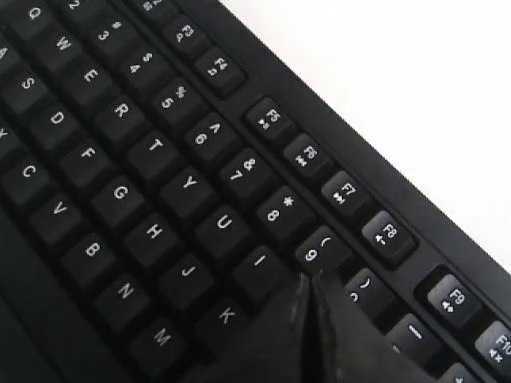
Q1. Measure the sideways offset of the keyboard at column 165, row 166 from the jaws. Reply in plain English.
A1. For the keyboard: 1.9 inches left.

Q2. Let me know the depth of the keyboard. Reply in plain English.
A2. 6.7 inches, roughly.

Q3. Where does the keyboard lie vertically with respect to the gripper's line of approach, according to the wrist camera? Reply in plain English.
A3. A correction of 0.9 inches up.

